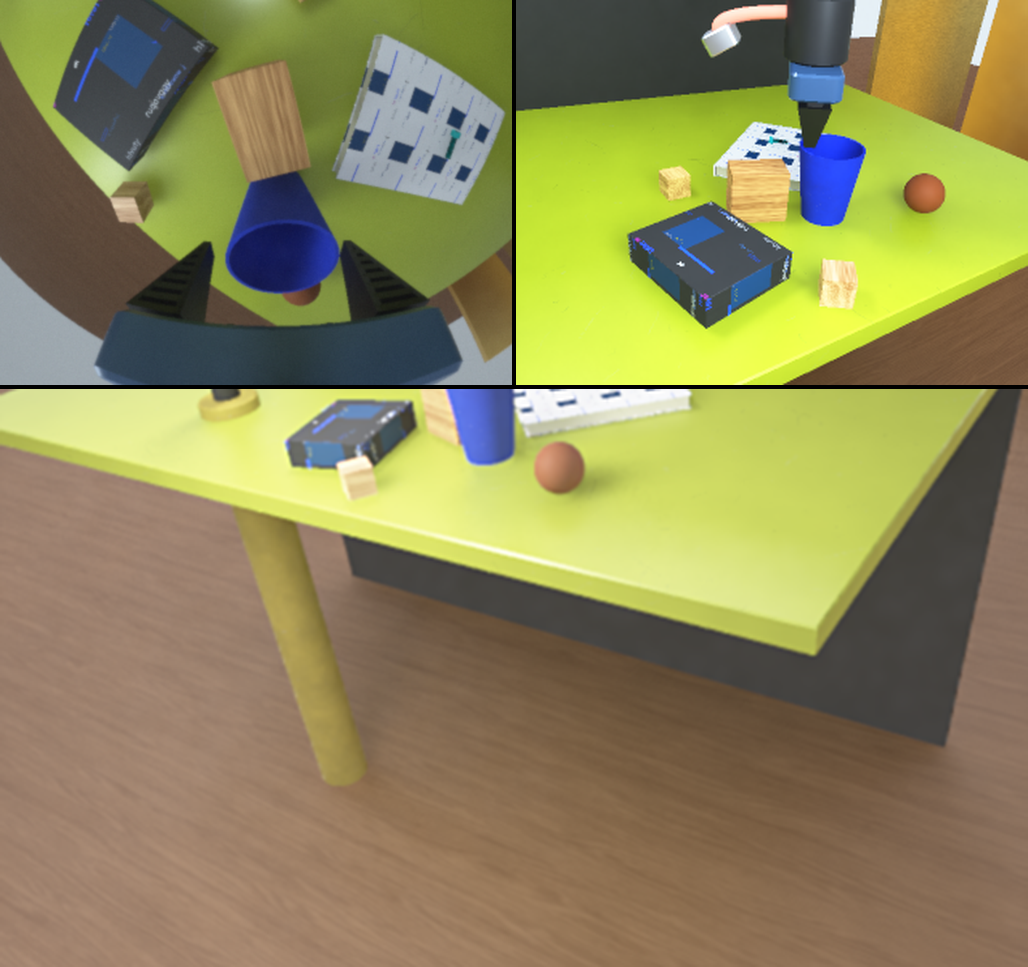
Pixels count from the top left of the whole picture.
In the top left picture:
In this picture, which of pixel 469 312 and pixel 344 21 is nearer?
pixel 344 21

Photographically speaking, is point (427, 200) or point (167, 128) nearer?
point (167, 128)

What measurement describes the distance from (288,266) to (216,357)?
155mm

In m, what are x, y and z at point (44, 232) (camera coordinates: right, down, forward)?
(-1.900, 0.384, 1.453)

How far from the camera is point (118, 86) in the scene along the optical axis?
15.8 cm

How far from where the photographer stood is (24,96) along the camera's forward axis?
0.826 metres

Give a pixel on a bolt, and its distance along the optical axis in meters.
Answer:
[451,142], 0.184 meters

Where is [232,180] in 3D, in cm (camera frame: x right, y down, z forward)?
(-2.5, -1.2, 24.7)

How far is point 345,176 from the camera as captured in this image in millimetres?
220

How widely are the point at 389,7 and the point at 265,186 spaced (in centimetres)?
20.5

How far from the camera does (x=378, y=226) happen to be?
27.9cm

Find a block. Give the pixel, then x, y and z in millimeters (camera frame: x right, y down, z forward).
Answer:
(264, 120), at (5, -45, 141)

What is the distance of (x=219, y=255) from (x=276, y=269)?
129 millimetres

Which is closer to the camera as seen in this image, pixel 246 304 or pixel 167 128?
pixel 167 128

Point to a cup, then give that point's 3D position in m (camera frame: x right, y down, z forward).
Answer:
(281, 245), at (0.024, 0.052, 0.226)

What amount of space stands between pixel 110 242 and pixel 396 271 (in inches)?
65.96

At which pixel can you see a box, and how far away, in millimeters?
(129, 72), 152 millimeters

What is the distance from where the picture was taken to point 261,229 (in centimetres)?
23.5

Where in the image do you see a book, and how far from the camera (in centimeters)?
[416, 127], 18.6 centimeters

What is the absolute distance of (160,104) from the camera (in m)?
0.168

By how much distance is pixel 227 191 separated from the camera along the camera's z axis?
25.4 centimetres

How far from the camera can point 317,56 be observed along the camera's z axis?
0.175m
